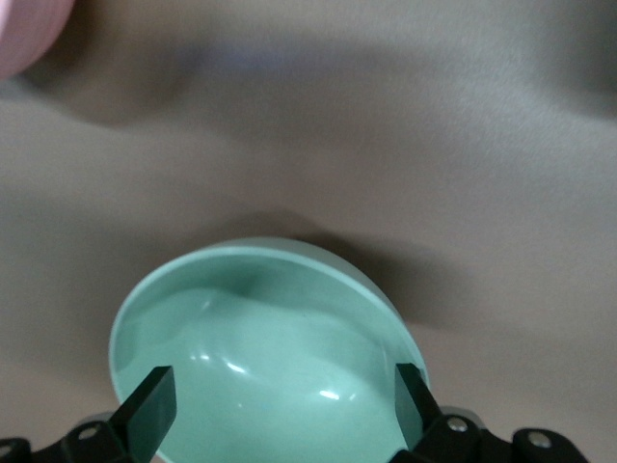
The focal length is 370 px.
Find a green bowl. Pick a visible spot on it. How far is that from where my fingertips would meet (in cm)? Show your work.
Where the fingertips would meet: at (286, 368), depth ≈ 16.4 cm
Green bowl: at (283, 344), depth ≈ 20.2 cm
Forward = object depth − fingertip depth = 20.2 − 16.4 = 3.8 cm
Right of the fingertips ≈ -0.4 cm
Down from the fingertips ≈ 0.1 cm
Total distance = √(forward² + right² + down²) = √(3.8² + (-0.4)² + 0.1²) = 3.8 cm
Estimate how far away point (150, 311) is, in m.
0.169
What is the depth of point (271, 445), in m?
0.196
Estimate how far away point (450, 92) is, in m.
0.152
